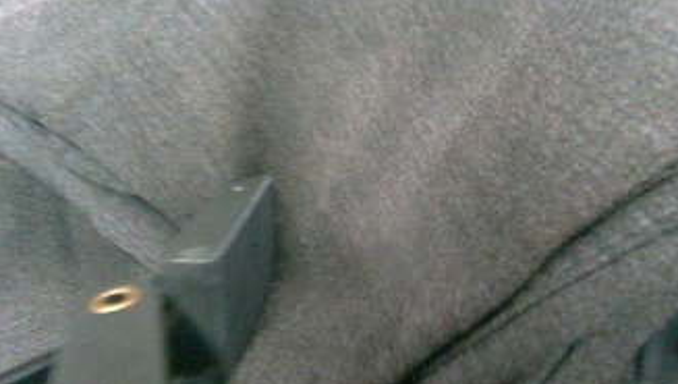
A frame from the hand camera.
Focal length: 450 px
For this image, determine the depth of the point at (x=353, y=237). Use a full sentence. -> In this image, the depth of the point at (x=353, y=237) is roughly 85 mm.
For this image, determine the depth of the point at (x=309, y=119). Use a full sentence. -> In this image, the depth of the point at (x=309, y=119) is roughly 94 mm.
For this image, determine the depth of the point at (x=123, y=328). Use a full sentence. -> In this image, the depth of the point at (x=123, y=328) is roughly 64 mm.
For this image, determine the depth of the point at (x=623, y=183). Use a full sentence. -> In this image, the depth of the point at (x=623, y=183) is roughly 66 mm.
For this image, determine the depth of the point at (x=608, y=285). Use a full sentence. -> In this image, the depth of the point at (x=608, y=285) is roughly 64 mm.
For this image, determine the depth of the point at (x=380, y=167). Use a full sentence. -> In this image, the depth of the point at (x=380, y=167) is roughly 86 mm.
